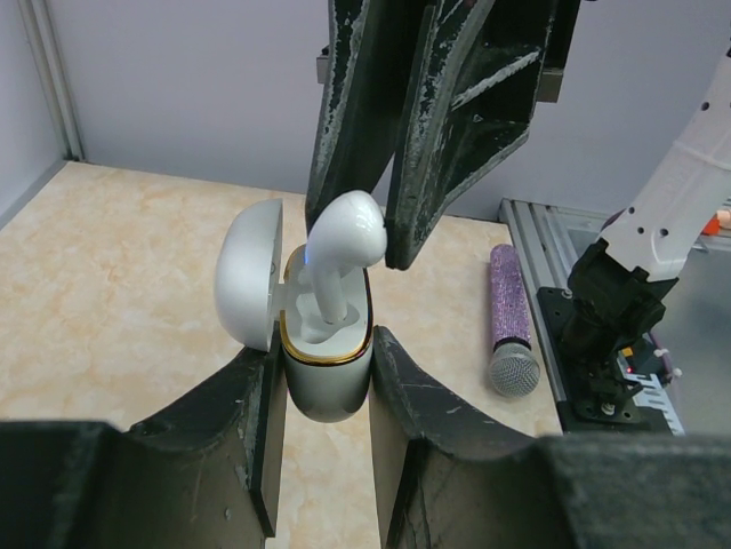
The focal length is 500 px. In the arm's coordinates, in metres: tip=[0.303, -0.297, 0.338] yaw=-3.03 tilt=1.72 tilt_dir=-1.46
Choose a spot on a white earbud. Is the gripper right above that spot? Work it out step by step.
White earbud: at (346, 239)
Where the gripper would land: (325, 338)
Offset right in the image ≈ 0.002 m
Offset up in the image ≈ -0.025 m, ignoring height (the point only appears above the landing spot because of the viewpoint)
Image right, in the arm's axes = (cos(yaw), sin(yaw)) = (cos(-3.03), sin(-3.03)) = (-0.994, -0.111)
Image up, in the arm's axes = (-sin(yaw), cos(yaw)) = (0.111, -0.994)
Move = offset right · image right + offset up · image up = 0.002 · (-0.994, -0.111) + (-0.025) · (0.111, -0.994) = (-0.005, 0.025) m
Target = tip + move = (0.303, -0.297) + (-0.005, 0.025) = (0.298, -0.272) m
Distance to move = √((-0.005)² + 0.025²) = 0.025 m
Lined up (within 0.02 m)? 0.025 ≥ 0.02, so no
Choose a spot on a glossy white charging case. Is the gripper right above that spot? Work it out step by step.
Glossy white charging case: at (329, 357)
Where the gripper would land: (325, 338)
Offset right in the image ≈ 0.000 m
Offset up in the image ≈ -0.028 m
Image right, in the arm's axes = (cos(yaw), sin(yaw)) = (cos(-3.03), sin(-3.03)) = (-0.994, -0.111)
Image up, in the arm's axes = (-sin(yaw), cos(yaw)) = (0.111, -0.994)
Move = offset right · image right + offset up · image up = 0.000 · (-0.994, -0.111) + (-0.028) · (0.111, -0.994) = (-0.003, 0.028) m
Target = tip + move = (0.303, -0.297) + (-0.003, 0.028) = (0.300, -0.269) m
Distance to move = √((-0.003)² + 0.028²) = 0.028 m
Lined up (within 0.02 m)? 0.028 ≥ 0.02, so no
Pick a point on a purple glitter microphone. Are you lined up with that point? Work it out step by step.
Purple glitter microphone: at (514, 371)
Where the gripper would land: (325, 338)
Offset right in the image ≈ 0.210 m
Offset up in the image ≈ 0.219 m, ignoring height (the point only appears below the landing spot because of the viewpoint)
Image right, in the arm's axes = (cos(yaw), sin(yaw)) = (cos(-3.03), sin(-3.03)) = (-0.994, -0.111)
Image up, in the arm's axes = (-sin(yaw), cos(yaw)) = (0.111, -0.994)
Move = offset right · image right + offset up · image up = 0.210 · (-0.994, -0.111) + 0.219 · (0.111, -0.994) = (-0.184, -0.241) m
Target = tip + move = (0.303, -0.297) + (-0.184, -0.241) = (0.119, -0.538) m
Distance to move = √((-0.184)² + (-0.241)²) = 0.303 m
Lined up (within 0.02 m)? 0.303 ≥ 0.02, so no
